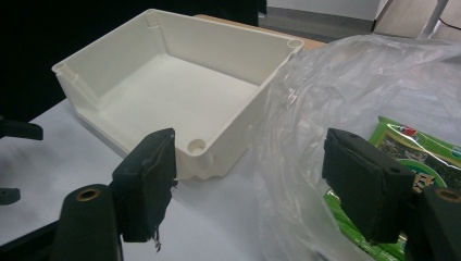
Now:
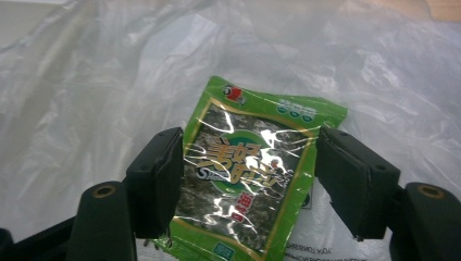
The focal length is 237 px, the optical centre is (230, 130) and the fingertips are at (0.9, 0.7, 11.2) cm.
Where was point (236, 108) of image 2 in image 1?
[410, 143]
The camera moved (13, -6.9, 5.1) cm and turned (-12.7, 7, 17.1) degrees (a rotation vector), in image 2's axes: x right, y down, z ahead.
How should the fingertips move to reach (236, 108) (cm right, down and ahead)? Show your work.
In image 1: (410, 143)
Lens distortion: small
Without the rotation = (410, 143) rotated by (12.7, -7, -17.1) degrees = (362, 44)
Disparity in x = 362 - 236 = 126 px
Pixels from centre = 362 - 230 = 132 px
Depth = (focal length * move right - pixels from centre * move ahead) / disparity = (237 * 13 - 132 * 5.1) / 126 = (3081 - 673.2) / 126 = 2407.8 / 126 = 19.1 cm
Right of the camera = (x - centre x) * depth / focal length = (236 - 230) * 19.1 / 237 = 0.5 cm
Down from the camera = (y - centre y) * depth / focal length = (108 - 130) * 19.1 / 237 = -1.8 cm
From the fingertips = (right, down, depth) - fingertips = (0.5, -1.8, 19.1) - (0.9, 0.7, 11.2) = (-0.4, -2.5, 7.9) cm
Is that point where the fingertips would close? no
